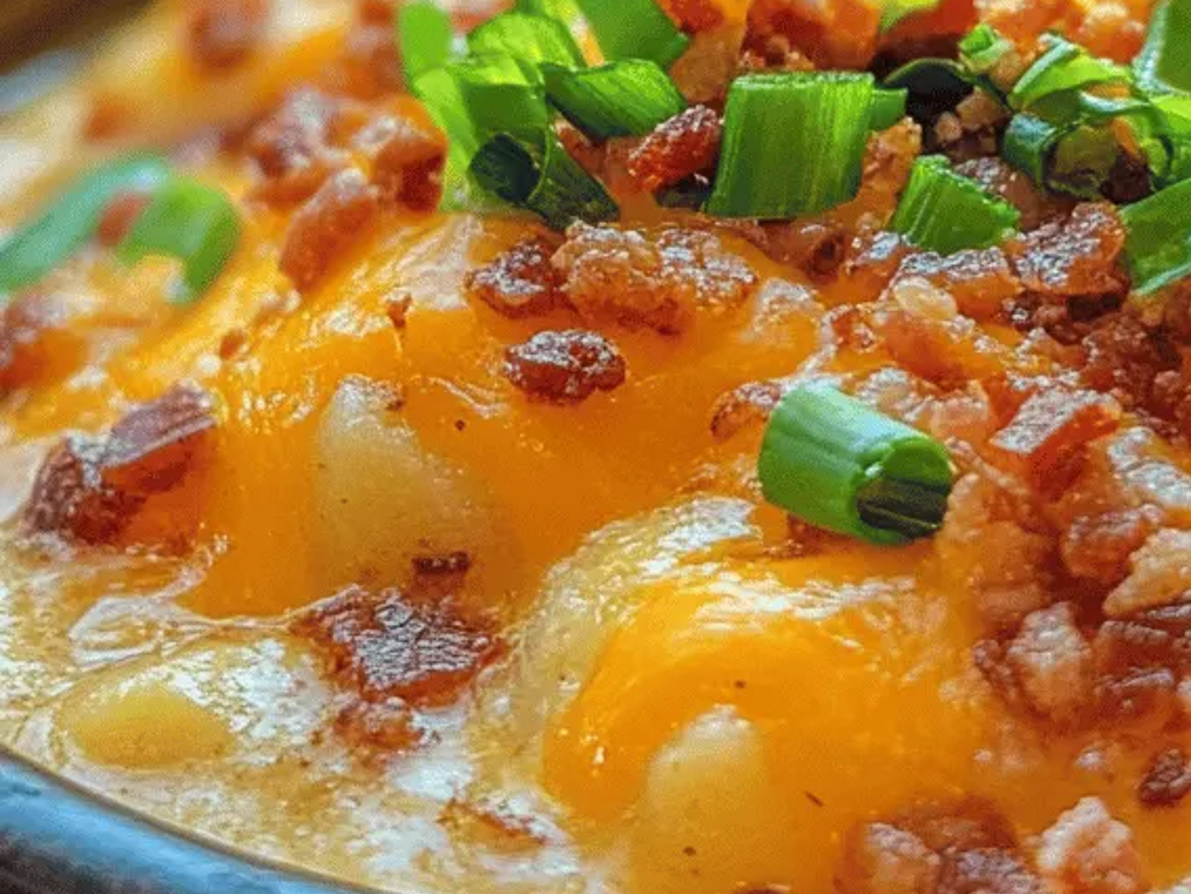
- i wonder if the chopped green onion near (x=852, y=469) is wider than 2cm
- No.
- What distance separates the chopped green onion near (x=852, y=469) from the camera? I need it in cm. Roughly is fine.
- Looks like 26cm.
